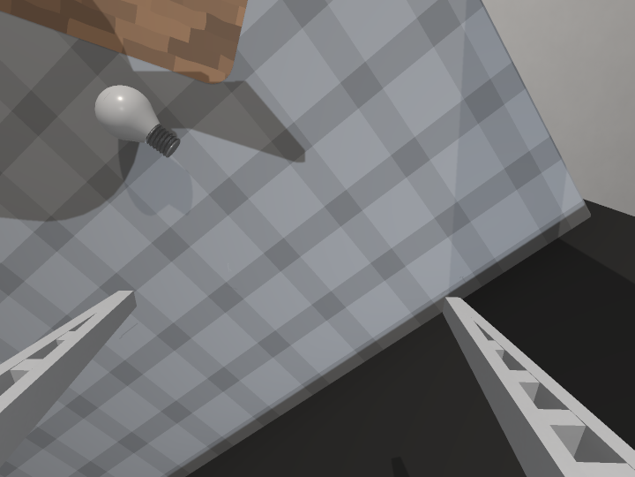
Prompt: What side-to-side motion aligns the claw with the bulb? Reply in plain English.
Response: That's 9.4 centimeters left.

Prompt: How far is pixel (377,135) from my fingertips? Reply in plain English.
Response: 15.2 centimeters in a straight line.

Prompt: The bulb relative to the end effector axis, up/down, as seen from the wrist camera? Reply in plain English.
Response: Shift 4.8 centimeters up to line up.

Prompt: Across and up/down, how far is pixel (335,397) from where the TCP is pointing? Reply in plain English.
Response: The move is 2.1 centimeters right and 16.3 centimeters down.

